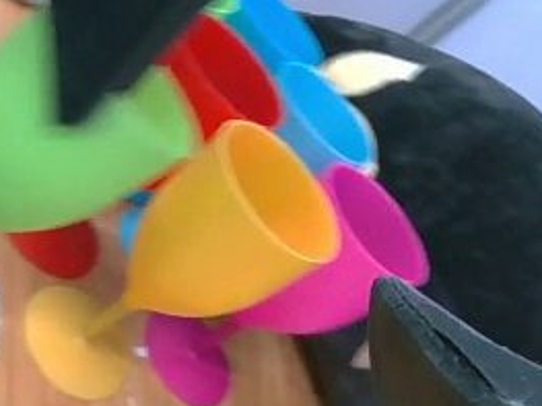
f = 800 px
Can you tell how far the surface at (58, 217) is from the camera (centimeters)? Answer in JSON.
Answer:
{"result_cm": 32.9}
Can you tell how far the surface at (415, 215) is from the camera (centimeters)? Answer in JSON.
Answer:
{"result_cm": 57.8}
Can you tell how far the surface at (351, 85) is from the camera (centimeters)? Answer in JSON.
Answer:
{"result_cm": 63.1}
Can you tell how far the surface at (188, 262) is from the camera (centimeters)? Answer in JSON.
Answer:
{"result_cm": 38.3}
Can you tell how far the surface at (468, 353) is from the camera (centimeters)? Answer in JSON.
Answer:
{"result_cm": 10.5}
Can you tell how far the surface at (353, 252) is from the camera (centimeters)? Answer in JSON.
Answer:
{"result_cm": 42.9}
